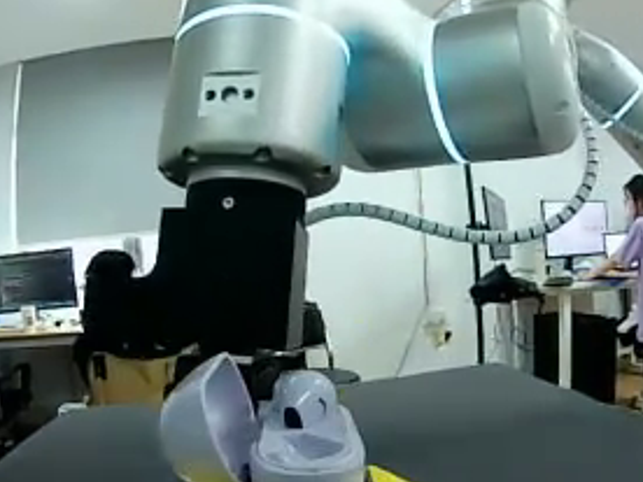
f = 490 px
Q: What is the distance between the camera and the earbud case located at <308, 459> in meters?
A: 0.10
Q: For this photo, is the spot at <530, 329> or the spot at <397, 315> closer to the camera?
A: spot at <530, 329>
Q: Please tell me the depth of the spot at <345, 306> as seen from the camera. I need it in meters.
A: 2.98
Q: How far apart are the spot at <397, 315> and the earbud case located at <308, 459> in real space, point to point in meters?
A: 2.99
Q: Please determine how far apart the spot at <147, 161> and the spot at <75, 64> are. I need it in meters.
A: 0.90
